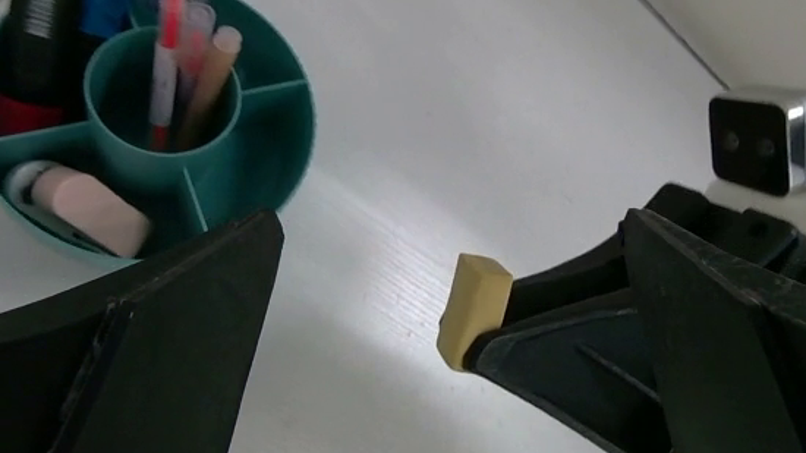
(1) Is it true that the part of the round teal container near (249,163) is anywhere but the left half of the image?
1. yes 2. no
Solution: 2.
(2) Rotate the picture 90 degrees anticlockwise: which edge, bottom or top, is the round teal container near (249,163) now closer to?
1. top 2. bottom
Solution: 2.
